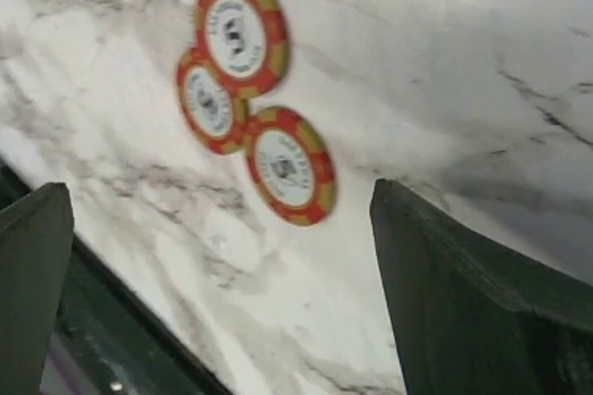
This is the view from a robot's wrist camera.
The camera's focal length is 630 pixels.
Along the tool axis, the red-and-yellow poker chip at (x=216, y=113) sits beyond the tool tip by 6.1cm.
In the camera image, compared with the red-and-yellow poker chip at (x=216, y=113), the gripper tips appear lower.
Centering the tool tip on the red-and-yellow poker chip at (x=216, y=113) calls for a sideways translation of 0.4cm left.
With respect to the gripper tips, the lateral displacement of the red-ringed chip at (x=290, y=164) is 2.0cm right.
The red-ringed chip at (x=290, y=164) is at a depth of 19.7cm.
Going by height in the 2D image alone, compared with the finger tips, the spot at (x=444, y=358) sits lower.
